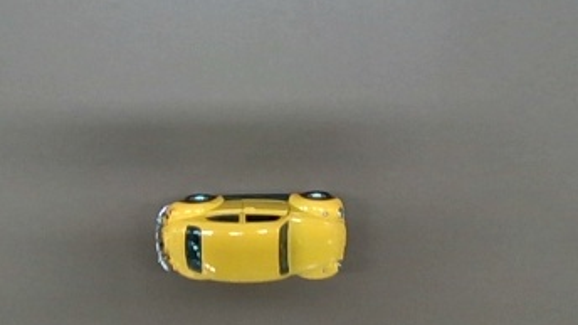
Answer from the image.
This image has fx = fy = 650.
Question: What's the car at (247, 238)'s width? (Unit: centimetres)
Answer: 4.8

Question: Tell me the actual length of the car at (247, 238). (Unit: centimetres)
Answer: 11.0

